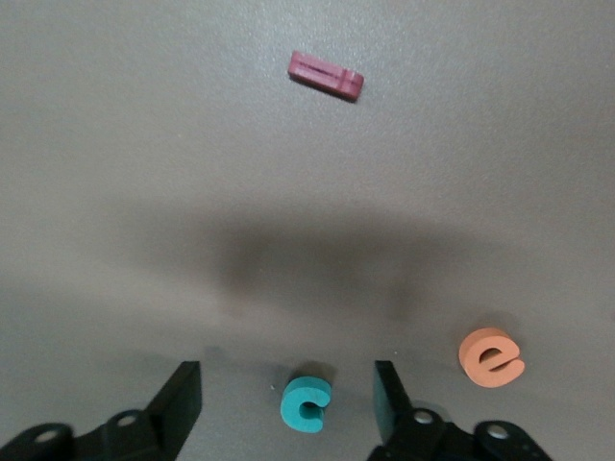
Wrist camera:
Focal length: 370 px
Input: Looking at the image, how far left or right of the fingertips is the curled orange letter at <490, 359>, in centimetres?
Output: right 8.9
